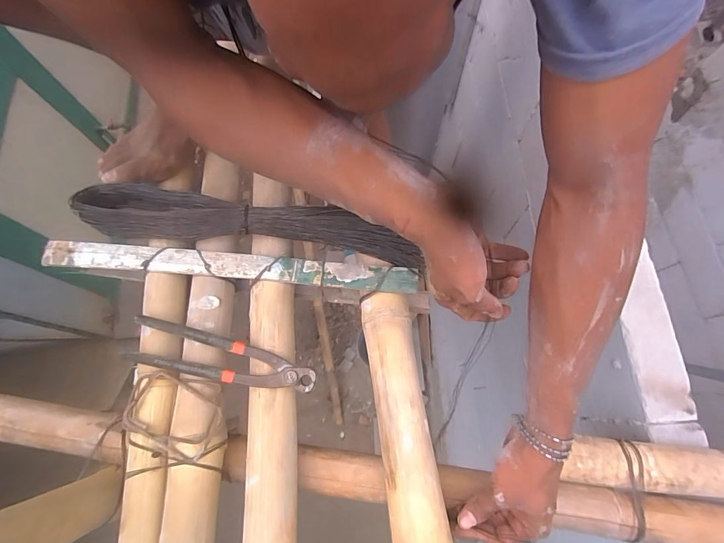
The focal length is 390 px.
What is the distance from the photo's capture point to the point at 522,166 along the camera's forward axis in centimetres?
86.3

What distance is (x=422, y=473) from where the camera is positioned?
1.328ft

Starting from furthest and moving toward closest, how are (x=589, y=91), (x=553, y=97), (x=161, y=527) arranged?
(x=161, y=527) → (x=553, y=97) → (x=589, y=91)

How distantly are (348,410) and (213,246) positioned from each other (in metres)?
2.251

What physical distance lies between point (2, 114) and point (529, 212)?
7.918 feet

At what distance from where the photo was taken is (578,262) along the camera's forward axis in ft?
1.032

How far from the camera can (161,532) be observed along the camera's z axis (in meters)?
0.387

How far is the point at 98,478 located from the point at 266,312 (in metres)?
0.253

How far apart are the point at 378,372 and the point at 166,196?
1.108 feet

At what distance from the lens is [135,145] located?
1.650ft

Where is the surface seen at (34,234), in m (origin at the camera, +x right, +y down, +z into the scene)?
(-1.704, -0.191, 2.008)

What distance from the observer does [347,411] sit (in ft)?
8.324

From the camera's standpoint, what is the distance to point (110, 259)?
479mm

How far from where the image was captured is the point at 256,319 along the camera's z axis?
46.3 cm

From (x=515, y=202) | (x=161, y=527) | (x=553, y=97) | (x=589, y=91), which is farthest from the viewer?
(x=515, y=202)

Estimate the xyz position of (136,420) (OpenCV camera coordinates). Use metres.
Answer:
(-0.242, 0.160, 0.415)

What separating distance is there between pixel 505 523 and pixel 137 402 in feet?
1.341

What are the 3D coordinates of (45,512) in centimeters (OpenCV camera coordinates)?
(-28.6, 21.7, 34.8)

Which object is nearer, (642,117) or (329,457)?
(642,117)

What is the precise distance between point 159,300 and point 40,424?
0.658ft

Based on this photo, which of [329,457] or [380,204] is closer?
[380,204]

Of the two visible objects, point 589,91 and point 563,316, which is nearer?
point 589,91

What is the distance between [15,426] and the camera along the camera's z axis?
17.76 inches
